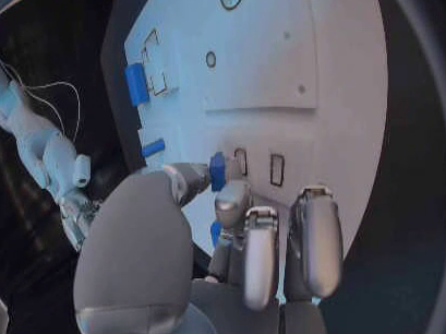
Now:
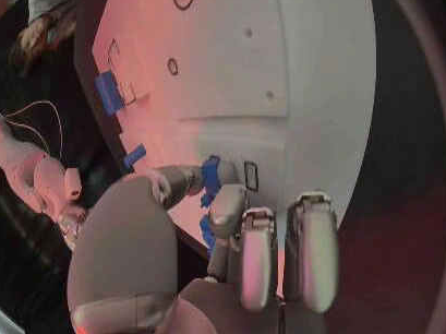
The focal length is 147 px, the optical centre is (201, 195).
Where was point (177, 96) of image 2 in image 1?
[210, 87]
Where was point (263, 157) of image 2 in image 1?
[289, 151]
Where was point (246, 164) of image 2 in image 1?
[273, 156]
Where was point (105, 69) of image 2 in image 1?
[136, 59]
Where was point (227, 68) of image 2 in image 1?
[264, 63]
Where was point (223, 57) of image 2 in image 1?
[261, 53]
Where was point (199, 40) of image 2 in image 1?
[240, 37]
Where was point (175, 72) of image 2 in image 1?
[212, 65]
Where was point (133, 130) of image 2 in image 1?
[154, 123]
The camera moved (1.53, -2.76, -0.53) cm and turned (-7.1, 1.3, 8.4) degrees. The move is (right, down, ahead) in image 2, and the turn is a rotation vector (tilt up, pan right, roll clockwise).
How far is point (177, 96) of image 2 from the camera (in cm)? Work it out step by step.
In image 1: (210, 87)
Lens distortion: too large to triangulate
Depth by eye: about 12.7 cm
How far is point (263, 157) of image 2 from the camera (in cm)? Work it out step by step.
In image 1: (289, 151)
Lens distortion: too large to triangulate
Depth by eye: about 10.5 cm
